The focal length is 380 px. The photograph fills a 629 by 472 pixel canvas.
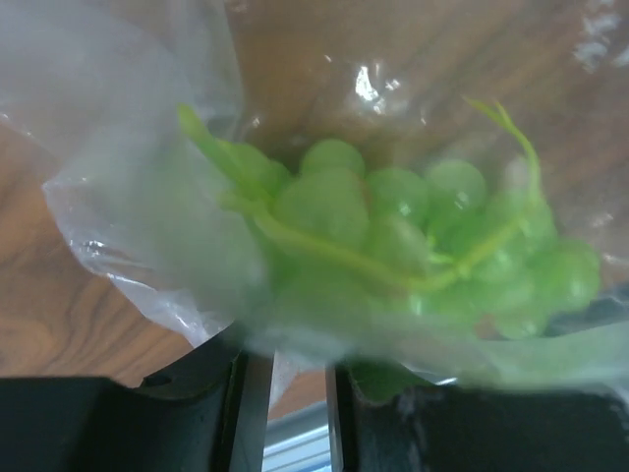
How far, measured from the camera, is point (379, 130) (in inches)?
4.30

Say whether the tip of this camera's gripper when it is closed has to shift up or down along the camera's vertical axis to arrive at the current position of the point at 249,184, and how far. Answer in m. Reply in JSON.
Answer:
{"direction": "up", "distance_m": 0.040}

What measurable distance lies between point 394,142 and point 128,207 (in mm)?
86

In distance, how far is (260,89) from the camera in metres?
0.098

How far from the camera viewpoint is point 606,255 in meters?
0.160

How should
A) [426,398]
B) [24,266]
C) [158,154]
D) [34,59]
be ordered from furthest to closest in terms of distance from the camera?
[24,266] > [158,154] > [34,59] > [426,398]

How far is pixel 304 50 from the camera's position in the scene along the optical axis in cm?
9.2

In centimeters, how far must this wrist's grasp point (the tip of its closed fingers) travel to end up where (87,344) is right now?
10.2

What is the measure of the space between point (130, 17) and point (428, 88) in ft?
0.243

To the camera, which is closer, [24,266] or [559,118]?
[559,118]

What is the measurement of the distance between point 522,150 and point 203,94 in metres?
0.096

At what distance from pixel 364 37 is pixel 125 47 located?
57mm

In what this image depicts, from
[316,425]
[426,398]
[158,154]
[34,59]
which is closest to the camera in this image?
[426,398]

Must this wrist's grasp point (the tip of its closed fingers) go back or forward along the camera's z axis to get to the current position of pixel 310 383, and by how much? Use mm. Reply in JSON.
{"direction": "forward", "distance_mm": 72}

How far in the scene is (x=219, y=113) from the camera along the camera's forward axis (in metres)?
0.103

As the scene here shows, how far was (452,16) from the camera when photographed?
0.090m

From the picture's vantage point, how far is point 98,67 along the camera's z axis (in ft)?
0.304

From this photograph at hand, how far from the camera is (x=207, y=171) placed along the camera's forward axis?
0.114 m

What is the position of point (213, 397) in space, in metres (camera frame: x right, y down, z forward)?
(-0.018, 0.027, 0.065)

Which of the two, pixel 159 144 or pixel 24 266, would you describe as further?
pixel 24 266

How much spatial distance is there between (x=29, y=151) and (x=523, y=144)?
0.143 meters

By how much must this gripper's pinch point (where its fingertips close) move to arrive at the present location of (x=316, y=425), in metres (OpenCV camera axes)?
(0.005, 0.102, 0.111)

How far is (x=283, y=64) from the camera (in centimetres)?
9.4

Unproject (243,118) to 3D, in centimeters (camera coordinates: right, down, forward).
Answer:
(-2.1, -3.3, 10.4)

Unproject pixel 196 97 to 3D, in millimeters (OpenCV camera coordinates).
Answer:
(-33, -37, 100)
